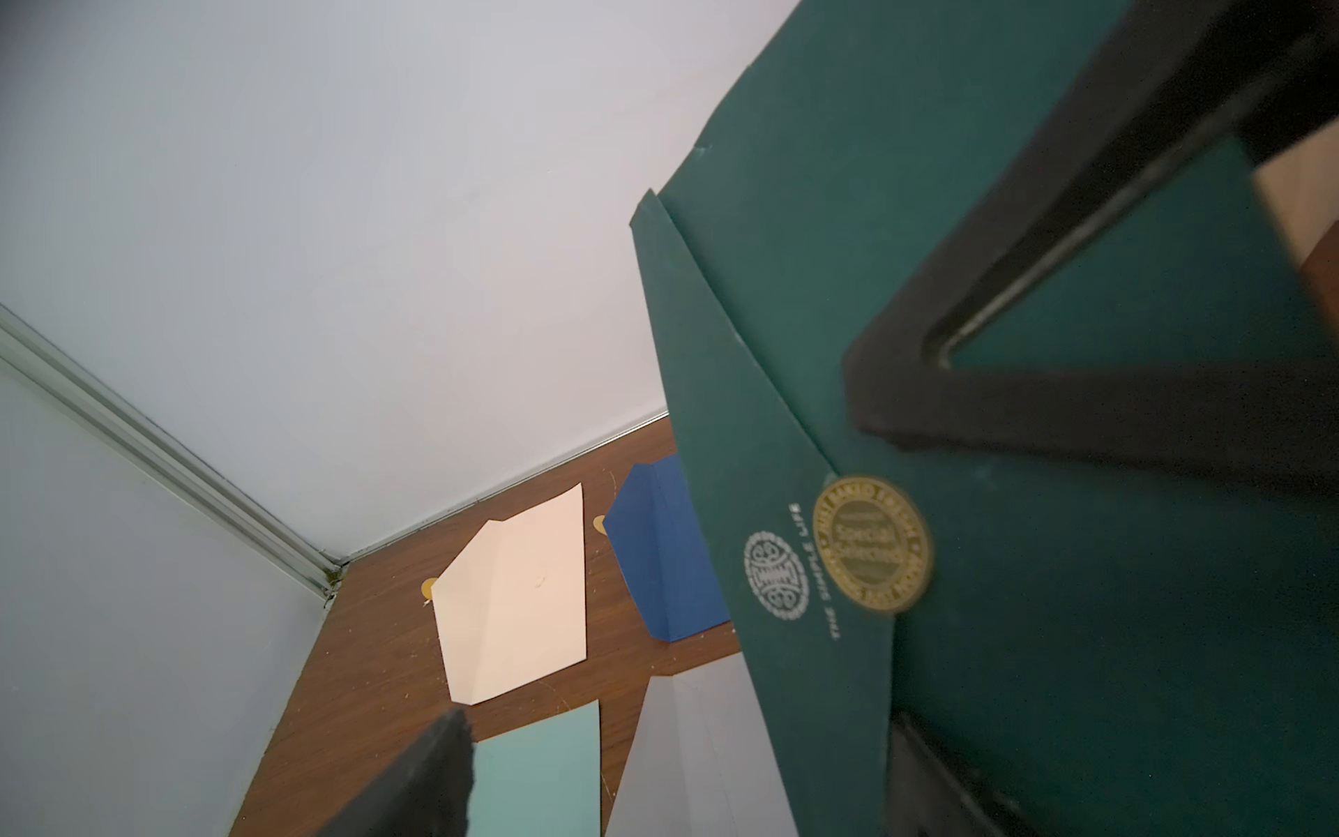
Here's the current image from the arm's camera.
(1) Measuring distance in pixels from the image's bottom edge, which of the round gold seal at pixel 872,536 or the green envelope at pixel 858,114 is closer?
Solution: the round gold seal
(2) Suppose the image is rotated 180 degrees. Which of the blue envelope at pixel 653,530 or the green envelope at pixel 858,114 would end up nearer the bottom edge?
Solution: the green envelope
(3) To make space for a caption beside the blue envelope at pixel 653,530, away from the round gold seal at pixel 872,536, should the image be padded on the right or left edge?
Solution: left
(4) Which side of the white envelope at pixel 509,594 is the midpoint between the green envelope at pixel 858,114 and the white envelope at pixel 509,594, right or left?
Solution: right
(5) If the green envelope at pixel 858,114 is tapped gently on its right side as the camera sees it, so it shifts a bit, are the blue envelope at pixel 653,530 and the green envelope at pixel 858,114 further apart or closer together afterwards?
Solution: closer together
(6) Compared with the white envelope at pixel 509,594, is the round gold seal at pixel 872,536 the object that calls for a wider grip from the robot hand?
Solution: no
